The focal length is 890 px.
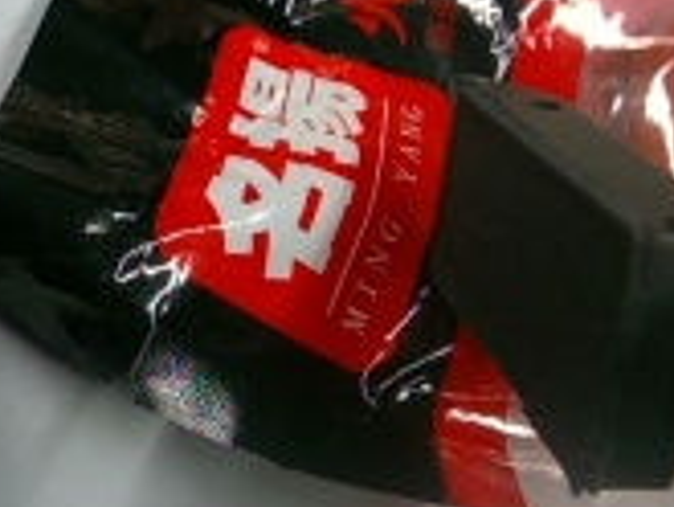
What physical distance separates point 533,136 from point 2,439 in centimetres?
6.1

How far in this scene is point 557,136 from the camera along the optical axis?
83mm

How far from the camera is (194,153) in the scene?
3.92 inches

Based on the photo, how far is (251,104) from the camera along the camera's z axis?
0.11 metres

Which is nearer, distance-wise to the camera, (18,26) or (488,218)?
(488,218)

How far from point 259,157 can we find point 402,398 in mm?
31

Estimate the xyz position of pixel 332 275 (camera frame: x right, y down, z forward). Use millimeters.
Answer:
(-1, 2, 99)

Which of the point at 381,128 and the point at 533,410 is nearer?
the point at 533,410

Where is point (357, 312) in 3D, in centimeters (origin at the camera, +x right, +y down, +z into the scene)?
(0.2, 0.6, 9.9)

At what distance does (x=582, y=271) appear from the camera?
7.5 cm

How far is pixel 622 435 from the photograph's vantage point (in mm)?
75

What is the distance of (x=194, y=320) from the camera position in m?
0.09

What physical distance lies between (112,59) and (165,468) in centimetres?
4.7

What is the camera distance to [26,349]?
96mm

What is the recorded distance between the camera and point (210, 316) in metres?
0.09

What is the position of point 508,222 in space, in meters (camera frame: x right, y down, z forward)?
(0.015, -0.003, 0.084)

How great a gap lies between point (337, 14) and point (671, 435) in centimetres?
6.8

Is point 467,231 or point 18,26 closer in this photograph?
point 467,231

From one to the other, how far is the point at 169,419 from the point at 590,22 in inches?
3.05

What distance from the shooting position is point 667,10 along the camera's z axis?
130 millimetres

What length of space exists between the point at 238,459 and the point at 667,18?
0.272 feet
